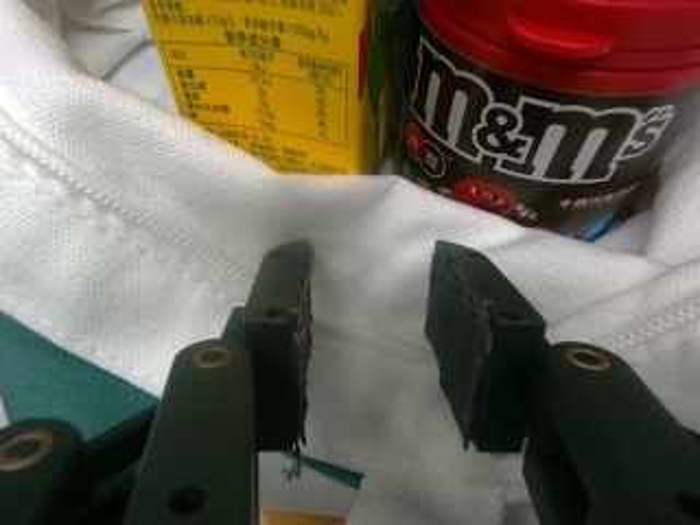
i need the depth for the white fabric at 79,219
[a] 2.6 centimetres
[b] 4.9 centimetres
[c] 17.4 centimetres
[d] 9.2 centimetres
[d] 9.2 centimetres
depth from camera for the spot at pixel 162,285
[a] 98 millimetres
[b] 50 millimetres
[a] 98 millimetres
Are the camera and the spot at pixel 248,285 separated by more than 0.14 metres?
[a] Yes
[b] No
[b] No
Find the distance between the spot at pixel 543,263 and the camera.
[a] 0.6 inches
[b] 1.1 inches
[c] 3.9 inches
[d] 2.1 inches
[c] 3.9 inches
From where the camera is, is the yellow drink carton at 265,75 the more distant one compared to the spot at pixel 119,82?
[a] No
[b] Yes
[a] No
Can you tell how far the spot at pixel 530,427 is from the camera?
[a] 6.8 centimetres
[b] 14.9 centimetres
[a] 6.8 centimetres
